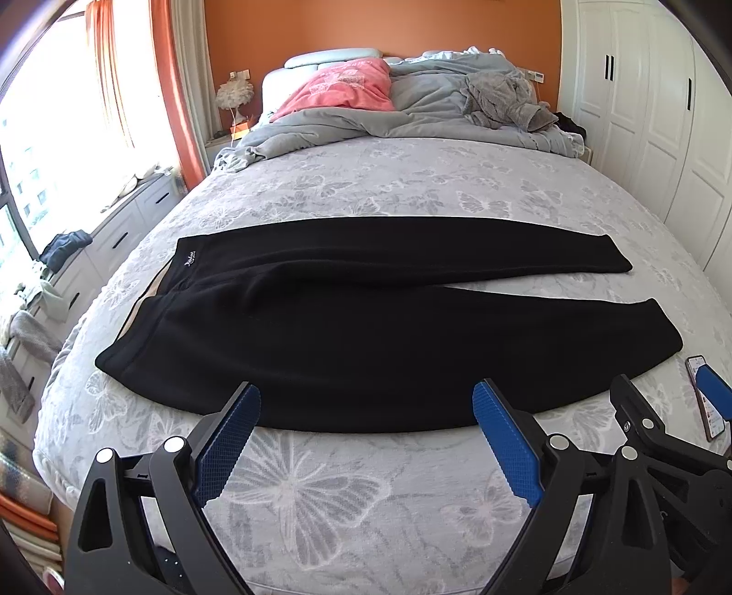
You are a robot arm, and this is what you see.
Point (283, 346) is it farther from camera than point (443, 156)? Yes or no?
No
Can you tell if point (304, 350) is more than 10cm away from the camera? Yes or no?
Yes
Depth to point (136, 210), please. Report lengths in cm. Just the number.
117.6
